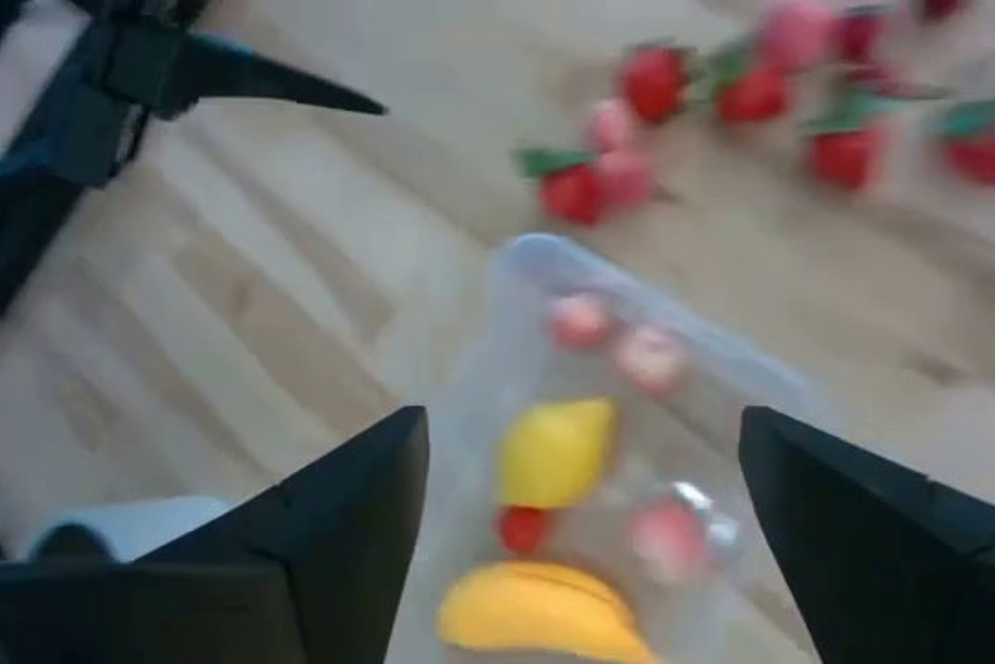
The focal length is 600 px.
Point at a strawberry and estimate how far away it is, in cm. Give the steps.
Location: (651, 76)
Edge pixels: (653, 45), (653, 122)
Size in the image = 122 − 45 = 77 px
True size ≈ 3.5 cm
Distance = focal length × true size / size in the image = 600 × 3.5 / 77 = 27.3 cm
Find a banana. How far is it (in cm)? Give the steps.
Location: (520, 605)
Edge pixels: (444, 601), (631, 618)
Size in the image = √((631 − 444)² + (618 − 601)²) = 188 px
True size ≈ 8.5 cm
Distance = focal length × true size / size in the image = 600 × 8.5 / 188 = 27.1 cm
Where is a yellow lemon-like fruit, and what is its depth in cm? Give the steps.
Location: (557, 443)
Edge pixels: (502, 453), (607, 453)
Size in the image = 607 − 502 = 105 px
True size ≈ 4.7 cm
Distance = focal length × true size / size in the image = 600 × 4.7 / 105 = 26.9 cm
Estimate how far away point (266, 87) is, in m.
0.215
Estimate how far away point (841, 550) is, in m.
0.081
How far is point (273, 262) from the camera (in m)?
0.374
